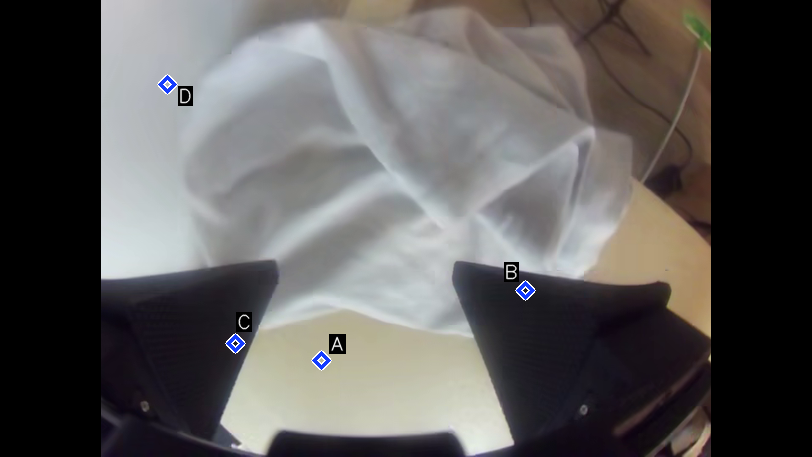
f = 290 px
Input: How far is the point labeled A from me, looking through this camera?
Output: 38.0 cm.
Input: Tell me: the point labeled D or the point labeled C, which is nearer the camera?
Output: The point labeled C.
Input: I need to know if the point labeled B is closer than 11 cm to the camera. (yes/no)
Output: Yes.
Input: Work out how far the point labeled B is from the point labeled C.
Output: 8.5 cm.
